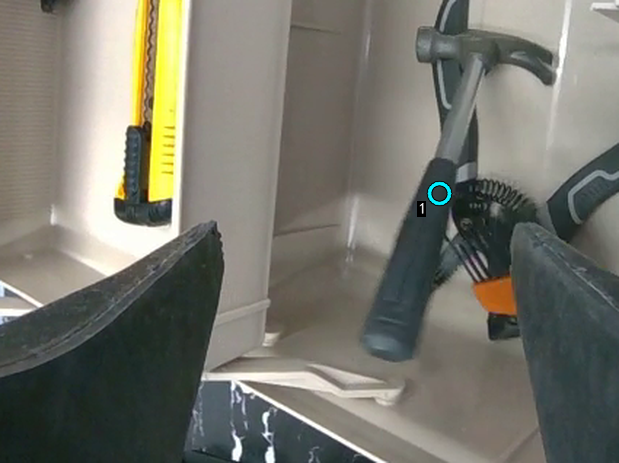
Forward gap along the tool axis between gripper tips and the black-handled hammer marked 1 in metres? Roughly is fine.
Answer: 0.09
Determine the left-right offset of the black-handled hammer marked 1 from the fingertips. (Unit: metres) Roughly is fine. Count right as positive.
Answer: 0.03
